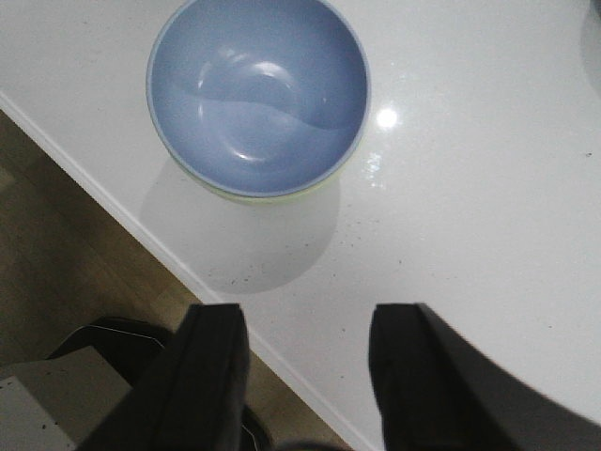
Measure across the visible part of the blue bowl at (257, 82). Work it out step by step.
Physical size ≈ 13.4 cm
Edges: (147, 98), (366, 98)
Size in the image = 366 − 147 = 219 px
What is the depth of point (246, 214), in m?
0.332
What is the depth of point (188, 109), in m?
0.313
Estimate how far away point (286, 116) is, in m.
0.339
